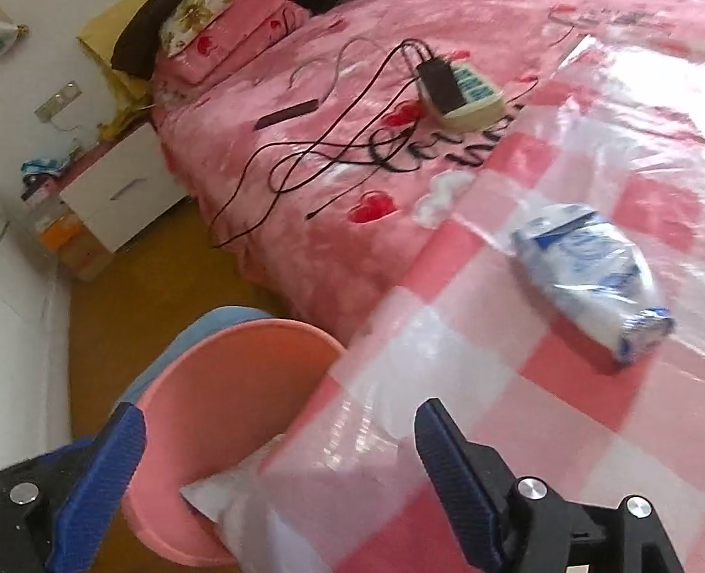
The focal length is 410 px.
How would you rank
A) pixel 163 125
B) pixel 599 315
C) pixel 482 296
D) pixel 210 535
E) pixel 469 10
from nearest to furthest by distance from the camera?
1. pixel 599 315
2. pixel 482 296
3. pixel 210 535
4. pixel 469 10
5. pixel 163 125

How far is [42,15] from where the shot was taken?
1195mm

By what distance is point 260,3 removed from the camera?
1.312 m

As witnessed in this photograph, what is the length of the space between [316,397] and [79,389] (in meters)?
1.424

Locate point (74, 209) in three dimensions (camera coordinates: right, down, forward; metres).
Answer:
(-1.178, -0.349, 1.452)

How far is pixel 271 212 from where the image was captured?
1.838ft

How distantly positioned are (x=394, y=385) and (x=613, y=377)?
100mm

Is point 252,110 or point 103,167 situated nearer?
point 252,110

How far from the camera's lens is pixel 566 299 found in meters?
0.163

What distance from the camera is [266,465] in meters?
0.169

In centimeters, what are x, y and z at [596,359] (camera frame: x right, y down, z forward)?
(11.0, 3.0, 15.8)

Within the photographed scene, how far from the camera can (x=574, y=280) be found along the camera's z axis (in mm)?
163

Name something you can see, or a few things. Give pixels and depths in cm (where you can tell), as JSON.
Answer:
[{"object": "bin", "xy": [228, 392], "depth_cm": 38.4}, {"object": "blue-white packet", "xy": [588, 265], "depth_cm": 16.5}, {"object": "pink checked table", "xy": [614, 492]}]

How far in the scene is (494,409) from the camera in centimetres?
16.2

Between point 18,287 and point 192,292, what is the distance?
83.9 centimetres

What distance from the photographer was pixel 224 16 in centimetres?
125.5

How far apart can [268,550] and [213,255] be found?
136.7cm

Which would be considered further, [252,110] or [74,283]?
[74,283]
